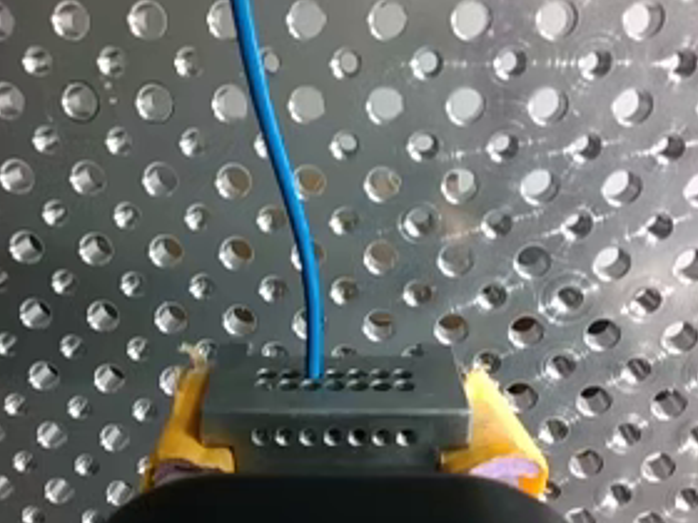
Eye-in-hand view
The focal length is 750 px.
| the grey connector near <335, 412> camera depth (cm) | 11.3 |
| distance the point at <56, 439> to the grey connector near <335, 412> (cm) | 15.1 |
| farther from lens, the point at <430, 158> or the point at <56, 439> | point at <56, 439> |
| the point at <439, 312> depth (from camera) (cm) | 20.8 |
